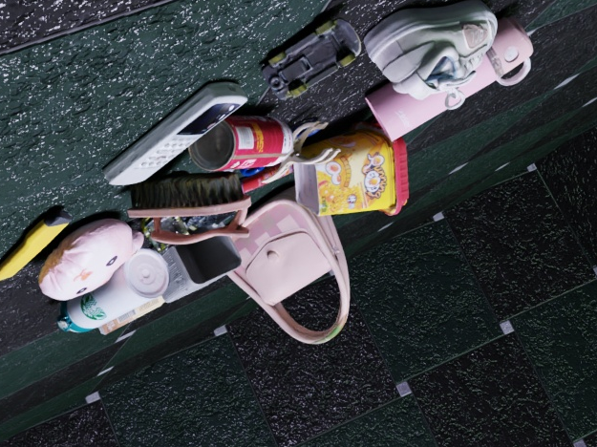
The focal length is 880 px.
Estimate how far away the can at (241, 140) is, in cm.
88.1
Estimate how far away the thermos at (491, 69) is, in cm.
107.1
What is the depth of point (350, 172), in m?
1.094
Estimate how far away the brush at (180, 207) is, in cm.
88.8
